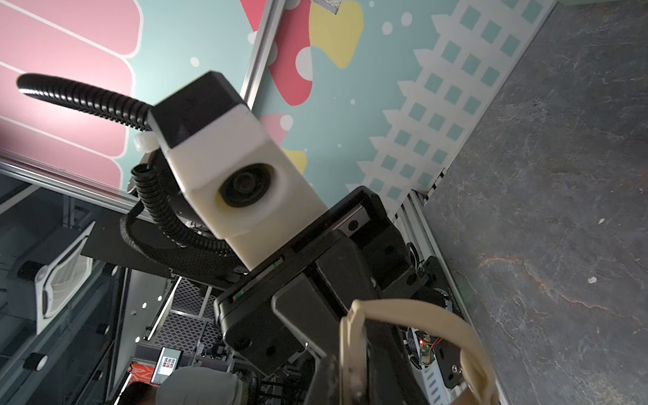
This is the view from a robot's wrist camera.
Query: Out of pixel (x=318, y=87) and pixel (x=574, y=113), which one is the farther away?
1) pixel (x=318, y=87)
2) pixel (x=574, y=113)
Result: 1
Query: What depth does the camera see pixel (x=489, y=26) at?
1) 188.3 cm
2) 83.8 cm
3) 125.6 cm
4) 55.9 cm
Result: 4
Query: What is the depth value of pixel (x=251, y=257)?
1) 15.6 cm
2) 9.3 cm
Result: 1
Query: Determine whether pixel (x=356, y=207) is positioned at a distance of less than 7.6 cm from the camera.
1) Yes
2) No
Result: 2
